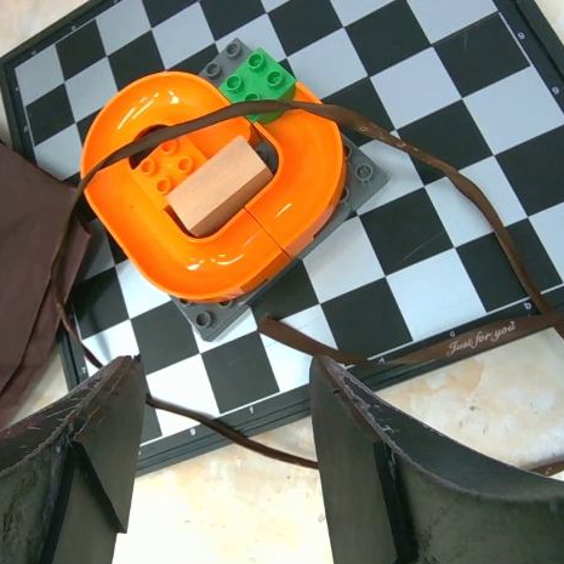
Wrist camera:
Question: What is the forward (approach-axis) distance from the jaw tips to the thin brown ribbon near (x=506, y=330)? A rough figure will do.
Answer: around 0.05 metres

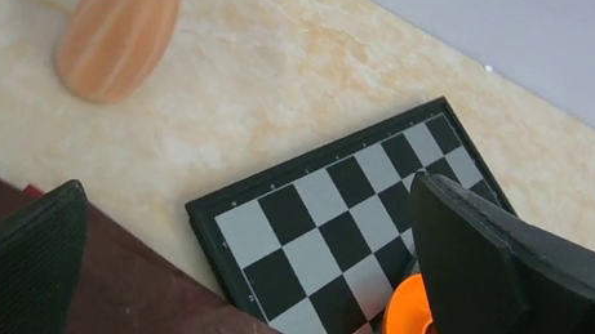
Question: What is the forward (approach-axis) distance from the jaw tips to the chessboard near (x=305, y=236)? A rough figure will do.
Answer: around 0.10 metres

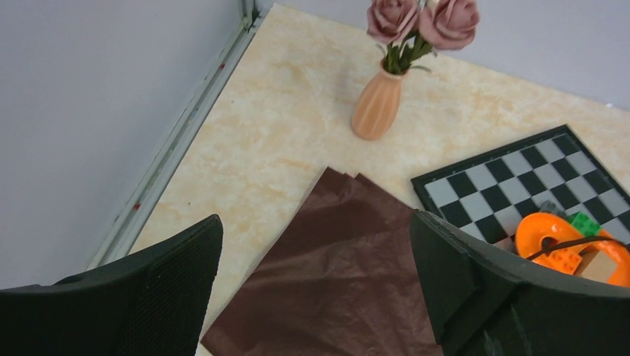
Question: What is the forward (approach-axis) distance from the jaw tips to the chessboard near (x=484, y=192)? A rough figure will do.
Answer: around 0.19 metres

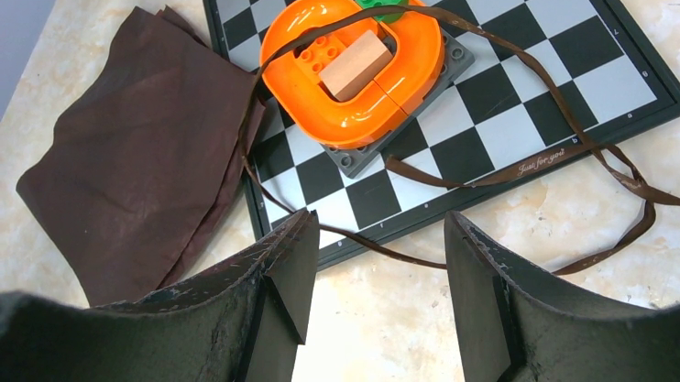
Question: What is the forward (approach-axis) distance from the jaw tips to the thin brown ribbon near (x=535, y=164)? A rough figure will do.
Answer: around 0.08 metres

